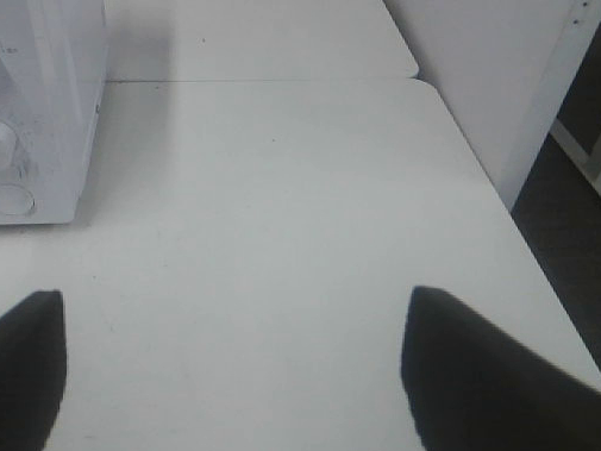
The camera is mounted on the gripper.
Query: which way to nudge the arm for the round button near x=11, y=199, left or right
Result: left
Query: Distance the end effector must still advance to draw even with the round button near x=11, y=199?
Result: 35.2 cm
